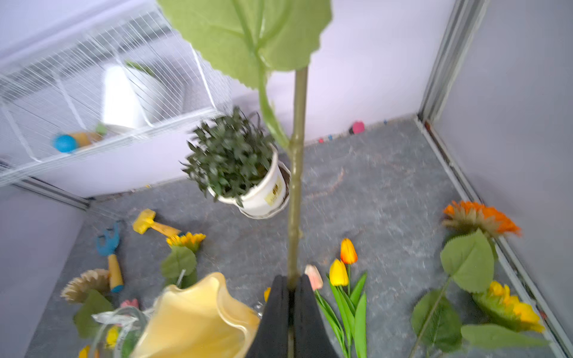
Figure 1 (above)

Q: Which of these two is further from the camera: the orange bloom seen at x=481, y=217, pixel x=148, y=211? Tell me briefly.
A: Pixel x=148, y=211, by depth.
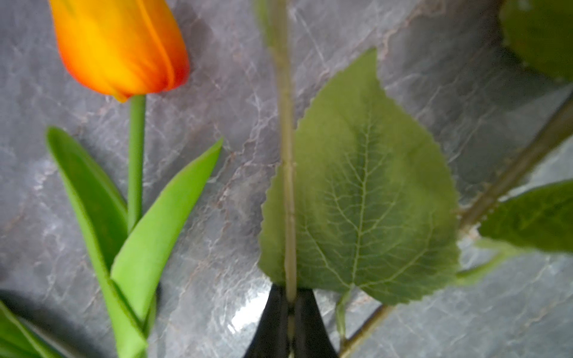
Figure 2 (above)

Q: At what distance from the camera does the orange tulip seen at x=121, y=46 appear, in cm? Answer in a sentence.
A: The camera is 5.5 cm from the orange tulip seen at x=121, y=46.
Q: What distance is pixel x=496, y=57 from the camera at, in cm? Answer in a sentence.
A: It's 7.3 cm away.
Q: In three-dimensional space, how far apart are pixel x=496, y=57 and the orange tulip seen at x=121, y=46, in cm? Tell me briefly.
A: Roughly 12.4 cm in a straight line.
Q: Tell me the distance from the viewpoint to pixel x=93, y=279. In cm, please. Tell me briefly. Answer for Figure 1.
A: Estimated at 49.8 cm.
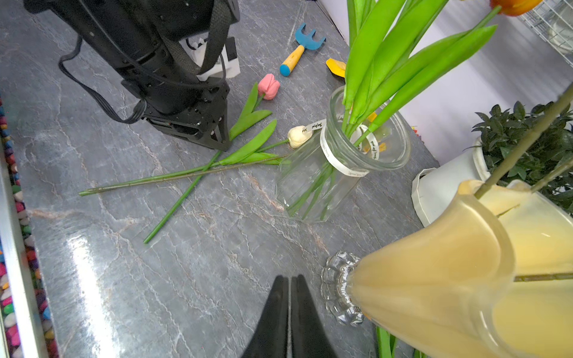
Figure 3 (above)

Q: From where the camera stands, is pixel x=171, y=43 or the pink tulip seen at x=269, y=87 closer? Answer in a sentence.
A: I'd say pixel x=171, y=43.
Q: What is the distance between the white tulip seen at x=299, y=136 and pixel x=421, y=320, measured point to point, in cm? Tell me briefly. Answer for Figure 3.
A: About 27.6 cm apart.
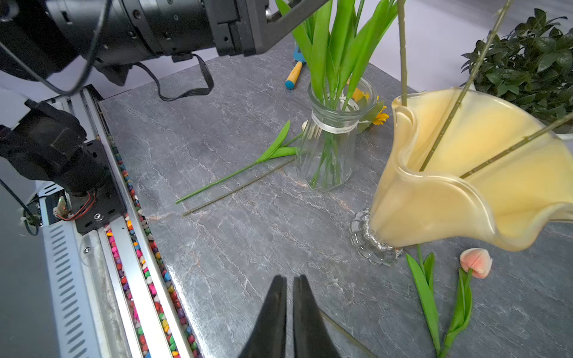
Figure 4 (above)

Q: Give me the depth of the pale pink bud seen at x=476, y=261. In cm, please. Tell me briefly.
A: About 30.8 cm from the camera.
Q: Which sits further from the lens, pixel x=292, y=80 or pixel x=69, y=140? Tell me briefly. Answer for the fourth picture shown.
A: pixel x=292, y=80
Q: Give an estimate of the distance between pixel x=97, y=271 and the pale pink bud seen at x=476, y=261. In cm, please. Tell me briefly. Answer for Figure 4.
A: Looks like 58.3 cm.
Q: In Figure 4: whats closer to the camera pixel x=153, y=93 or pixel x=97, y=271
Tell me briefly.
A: Pixel x=97, y=271, by the look of it.
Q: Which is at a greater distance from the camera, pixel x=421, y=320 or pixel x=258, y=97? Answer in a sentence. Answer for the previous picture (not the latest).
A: I think pixel x=258, y=97.
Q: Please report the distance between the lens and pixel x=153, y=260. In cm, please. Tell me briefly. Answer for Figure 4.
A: About 32.3 cm from the camera.
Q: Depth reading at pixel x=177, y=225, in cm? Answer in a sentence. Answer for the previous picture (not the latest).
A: Its depth is about 26.4 cm.
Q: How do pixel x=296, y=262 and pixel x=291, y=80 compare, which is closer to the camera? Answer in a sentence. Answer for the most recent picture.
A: Pixel x=296, y=262 is closest.
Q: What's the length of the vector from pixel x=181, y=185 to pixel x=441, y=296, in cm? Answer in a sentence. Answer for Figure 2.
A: It's about 12.4 cm.
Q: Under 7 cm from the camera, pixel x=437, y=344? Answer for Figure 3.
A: no
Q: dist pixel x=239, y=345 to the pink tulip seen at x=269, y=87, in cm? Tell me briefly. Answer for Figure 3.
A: Approximately 37.7 cm.
